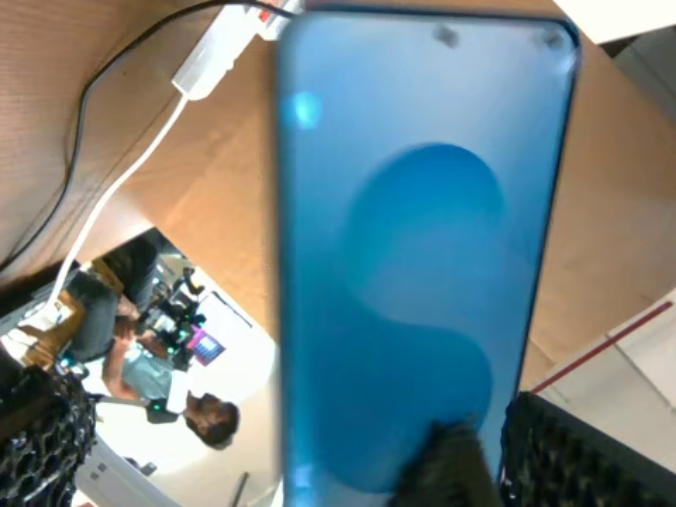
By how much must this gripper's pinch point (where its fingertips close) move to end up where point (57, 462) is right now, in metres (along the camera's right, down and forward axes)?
(-0.043, 0.005, -0.015)

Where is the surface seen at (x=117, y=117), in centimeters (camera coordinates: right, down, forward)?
(-21.2, -13.1, 42.2)

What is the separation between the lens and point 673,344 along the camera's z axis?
2.57 m

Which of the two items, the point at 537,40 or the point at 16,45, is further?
the point at 16,45

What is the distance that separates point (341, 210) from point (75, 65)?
300 millimetres

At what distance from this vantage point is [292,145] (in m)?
0.10

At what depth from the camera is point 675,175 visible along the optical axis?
2.685 ft

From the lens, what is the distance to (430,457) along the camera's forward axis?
5.24 inches

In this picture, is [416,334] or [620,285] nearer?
[416,334]

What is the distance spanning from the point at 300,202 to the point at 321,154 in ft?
0.04

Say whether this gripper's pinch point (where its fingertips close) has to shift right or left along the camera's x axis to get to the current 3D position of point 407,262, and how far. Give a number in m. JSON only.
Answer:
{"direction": "right", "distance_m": 0.026}

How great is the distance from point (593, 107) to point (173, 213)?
838 millimetres

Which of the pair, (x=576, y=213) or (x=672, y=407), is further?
(x=672, y=407)

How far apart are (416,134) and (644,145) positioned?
883 millimetres

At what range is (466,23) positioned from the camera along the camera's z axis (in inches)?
4.00

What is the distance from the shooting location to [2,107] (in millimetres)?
275

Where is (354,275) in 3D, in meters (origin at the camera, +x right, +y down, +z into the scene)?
(0.004, 0.005, 0.110)

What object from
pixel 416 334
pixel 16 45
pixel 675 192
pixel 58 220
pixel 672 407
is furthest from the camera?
pixel 672 407

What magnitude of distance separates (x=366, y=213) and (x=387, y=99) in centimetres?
2.5

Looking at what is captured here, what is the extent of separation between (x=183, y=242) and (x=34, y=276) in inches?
17.77

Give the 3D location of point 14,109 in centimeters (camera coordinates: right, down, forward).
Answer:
(-21.7, -9.7, 28.7)

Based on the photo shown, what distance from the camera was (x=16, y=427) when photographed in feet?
0.23

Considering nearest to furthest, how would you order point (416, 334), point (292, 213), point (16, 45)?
point (292, 213), point (416, 334), point (16, 45)

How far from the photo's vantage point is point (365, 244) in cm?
10.9

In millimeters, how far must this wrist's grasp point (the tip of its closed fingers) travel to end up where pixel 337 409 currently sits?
31

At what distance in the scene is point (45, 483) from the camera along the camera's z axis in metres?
0.08

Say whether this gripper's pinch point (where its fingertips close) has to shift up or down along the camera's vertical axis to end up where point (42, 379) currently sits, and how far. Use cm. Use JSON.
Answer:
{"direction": "down", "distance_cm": 10.4}
